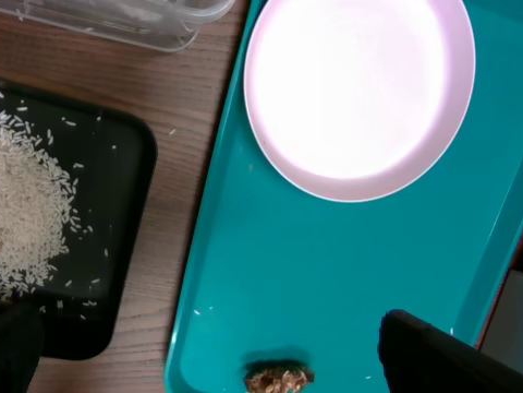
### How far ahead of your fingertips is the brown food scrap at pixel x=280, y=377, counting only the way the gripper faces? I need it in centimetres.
Something like 14.7 centimeters.

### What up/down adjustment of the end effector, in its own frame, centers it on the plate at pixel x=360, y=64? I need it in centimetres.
The up/down offset of the plate at pixel x=360, y=64 from the tool axis, in the gripper's own frame, is 4.3 centimeters up.

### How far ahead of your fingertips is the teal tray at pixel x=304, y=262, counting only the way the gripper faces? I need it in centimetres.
Something like 18.9 centimeters.

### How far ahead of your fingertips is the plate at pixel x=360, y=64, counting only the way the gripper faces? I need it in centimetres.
Something like 22.8 centimeters.

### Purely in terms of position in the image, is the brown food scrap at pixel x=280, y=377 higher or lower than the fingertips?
The brown food scrap at pixel x=280, y=377 is lower in the image.

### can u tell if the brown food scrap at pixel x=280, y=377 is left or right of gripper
I'd say right.

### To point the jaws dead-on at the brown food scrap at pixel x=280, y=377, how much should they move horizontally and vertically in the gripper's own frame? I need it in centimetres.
You'd move 6.2 centimeters to the right and 21.7 centimeters down.

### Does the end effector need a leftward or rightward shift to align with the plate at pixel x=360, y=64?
I'm going with right.

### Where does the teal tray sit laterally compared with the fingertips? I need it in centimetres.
8.3 centimeters to the right, approximately.

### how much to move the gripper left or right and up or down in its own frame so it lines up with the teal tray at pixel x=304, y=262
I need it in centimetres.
To center the teal tray at pixel x=304, y=262 on the tool axis, the gripper moves 8.3 centimeters to the right and 12.0 centimeters down.

